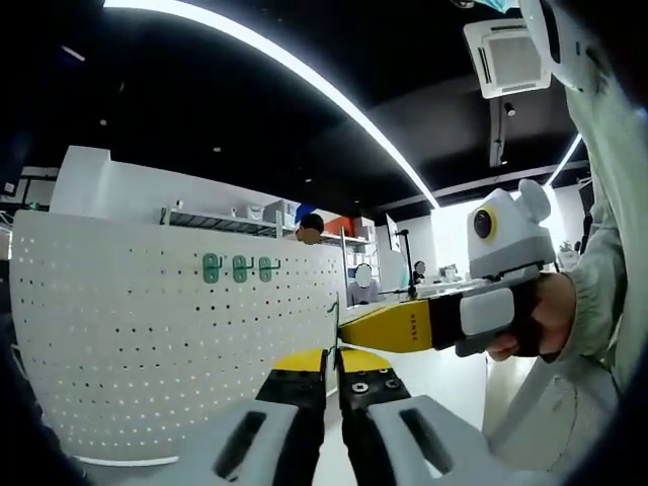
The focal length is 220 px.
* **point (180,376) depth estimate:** 0.2 m.
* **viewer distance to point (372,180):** 3.9 m.
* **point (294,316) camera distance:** 0.4 m.
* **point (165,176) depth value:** 2.1 m.
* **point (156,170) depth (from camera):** 2.0 m.
